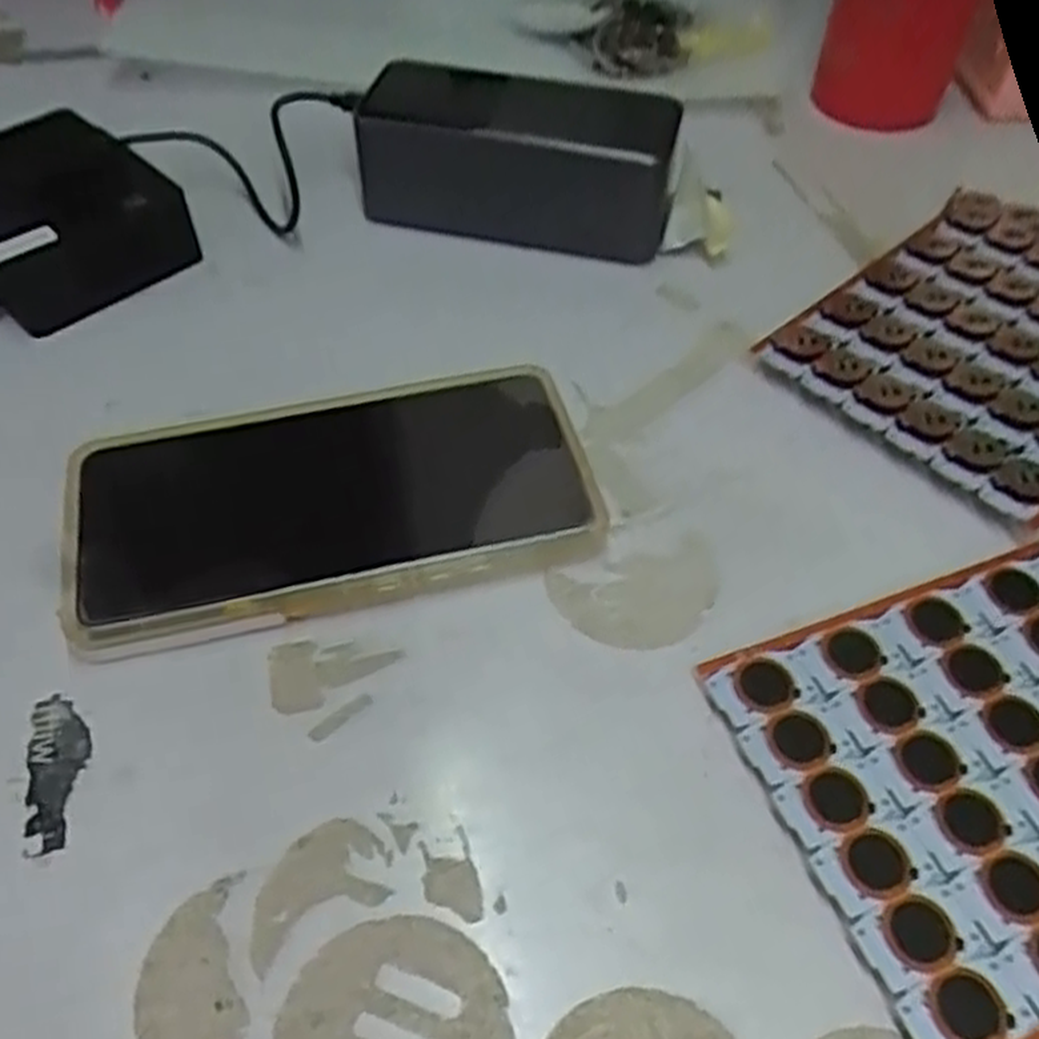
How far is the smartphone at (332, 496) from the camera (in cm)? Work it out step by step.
Edges: (62, 559), (586, 454)
True size across the line of sight ≈ 17.6 cm
Size in pixels = sqrt((586 - 62)^2 + (559 - 454)^2) = 534 px
Focal length ≈ 950 px
Depth = focal length * true size / size in pixels = 950 * 17.6 / 534 = 31.3 cm
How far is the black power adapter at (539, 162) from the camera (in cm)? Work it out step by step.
Edges: (354, 133), (668, 179)
True size across the line of sight ≈ 13.7 cm
Size in pixels = sqrt((668 - 354)^2 + (179 - 133)^2) = 317 px
Depth = focal length * true size / size in pixels = 950 * 13.7 / 317 = 41.1 cm
